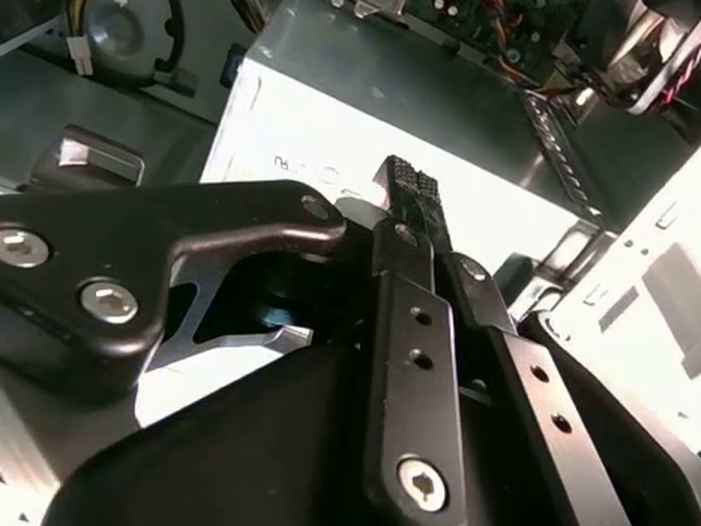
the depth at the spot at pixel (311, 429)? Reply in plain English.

The camera sees the spot at pixel (311, 429) at a depth of 7.7 centimetres.

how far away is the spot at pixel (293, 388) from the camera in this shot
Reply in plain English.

The range from the camera to the spot at pixel (293, 388) is 8.2 centimetres.

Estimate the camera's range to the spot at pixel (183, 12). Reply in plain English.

From where the picture was taken, the spot at pixel (183, 12) is about 33.1 centimetres away.

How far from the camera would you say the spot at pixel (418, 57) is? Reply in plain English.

The spot at pixel (418, 57) is at a depth of 28.9 centimetres.

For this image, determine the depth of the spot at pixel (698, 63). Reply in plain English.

Judging by eye, the spot at pixel (698, 63) is 18.5 centimetres from the camera.

